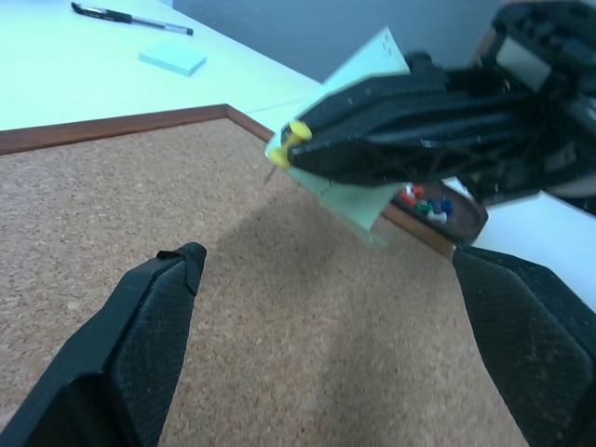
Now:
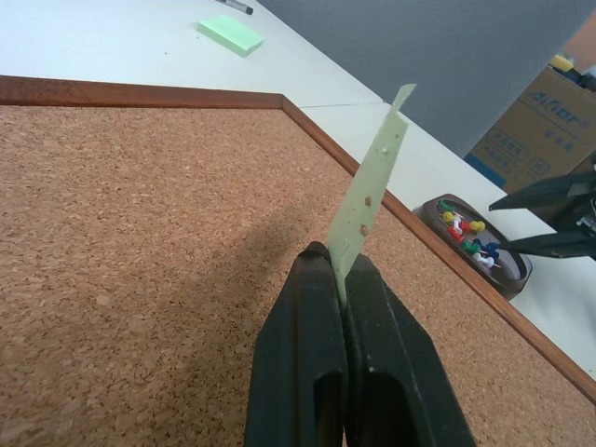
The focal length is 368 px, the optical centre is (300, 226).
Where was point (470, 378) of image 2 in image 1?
[425, 319]
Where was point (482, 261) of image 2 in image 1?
[436, 218]
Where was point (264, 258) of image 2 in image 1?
[219, 249]
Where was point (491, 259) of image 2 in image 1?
[444, 214]
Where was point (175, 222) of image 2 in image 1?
[132, 232]
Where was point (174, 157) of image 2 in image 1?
[126, 178]
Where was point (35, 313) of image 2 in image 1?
[15, 325]
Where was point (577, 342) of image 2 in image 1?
hidden
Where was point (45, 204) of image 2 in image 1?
[11, 237]
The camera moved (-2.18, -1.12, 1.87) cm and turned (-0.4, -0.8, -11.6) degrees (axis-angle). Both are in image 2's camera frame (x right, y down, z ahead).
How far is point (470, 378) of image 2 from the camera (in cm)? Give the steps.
In image 1: (425, 319)
Lens distortion: small
With the camera's turn undone = (425, 319) rotated by (0.4, 0.8, 11.6) degrees = (409, 340)
Shift in x = 409 − 470 = -61 px
Pixels from centre = 409 − 300 = 109 px
Depth = (focal length × move right − pixels from centre × move ahead) ÷ shift = (368 × (-2.18) − 109 × 1.87) ÷ (-61) = (-802.24 − 203.83) ÷ (-61) = -1006.07 ÷ (-61) = 16.5 cm
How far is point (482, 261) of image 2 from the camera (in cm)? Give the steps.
In image 1: (436, 218)
Lens distortion: small
With the camera's turn undone = (436, 218) rotated by (0.4, 0.8, 11.6) degrees = (441, 244)
Shift in x = 441 − 482 = -41 px
Pixels from centre = 441 − 300 = 141 px
Depth = (focal length × move right − pixels from centre × move ahead) ÷ shift = (368 × (-2.18) − 141 × 1.87) ÷ (-41) = (-802.24 − 263.67) ÷ (-41) = -1065.91 ÷ (-41) = 26.0 cm
